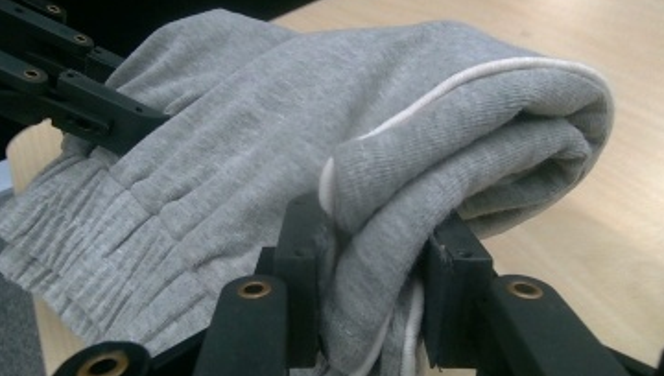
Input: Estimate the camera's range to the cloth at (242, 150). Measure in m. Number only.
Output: 0.146
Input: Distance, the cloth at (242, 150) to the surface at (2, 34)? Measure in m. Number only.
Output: 0.118
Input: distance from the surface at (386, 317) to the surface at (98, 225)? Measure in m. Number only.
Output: 0.129
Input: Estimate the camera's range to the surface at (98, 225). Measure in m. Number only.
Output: 0.158
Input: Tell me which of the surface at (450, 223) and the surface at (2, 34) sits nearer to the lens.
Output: surface at (450, 223)
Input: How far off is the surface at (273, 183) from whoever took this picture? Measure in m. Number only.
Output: 0.122
